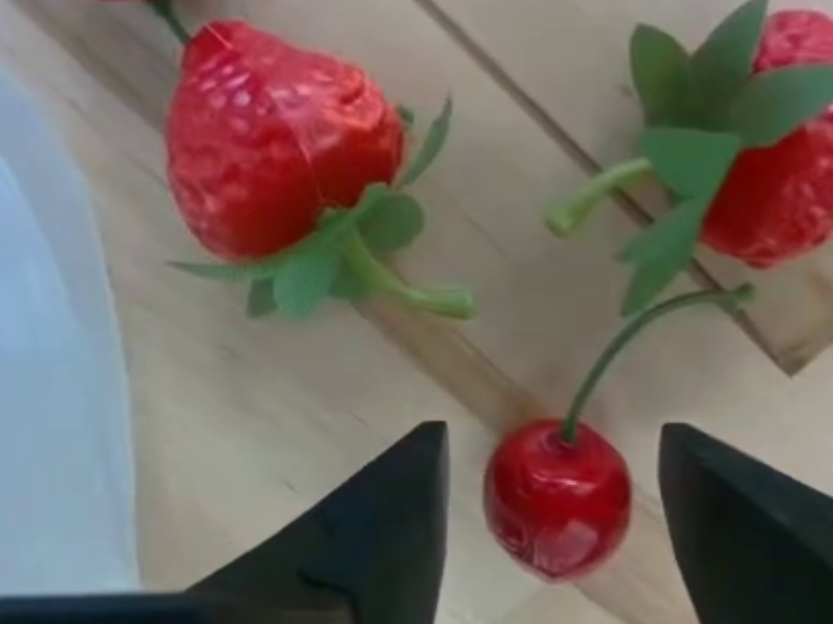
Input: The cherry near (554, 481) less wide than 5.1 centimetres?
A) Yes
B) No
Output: A
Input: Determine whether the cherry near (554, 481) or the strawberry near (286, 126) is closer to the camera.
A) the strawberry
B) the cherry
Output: A
